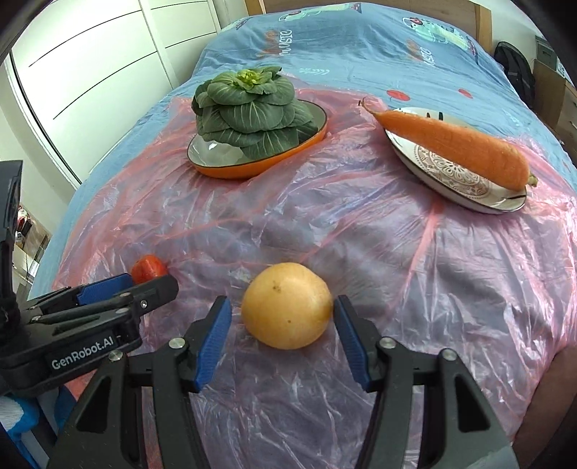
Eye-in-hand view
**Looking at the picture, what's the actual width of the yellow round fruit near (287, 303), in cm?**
Looks like 4.8 cm.

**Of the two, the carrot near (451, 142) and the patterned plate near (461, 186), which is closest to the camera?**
Closer: the carrot

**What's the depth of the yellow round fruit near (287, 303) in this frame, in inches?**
About 4.2 in.

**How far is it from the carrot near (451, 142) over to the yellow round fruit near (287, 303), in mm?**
Estimated: 204 mm.

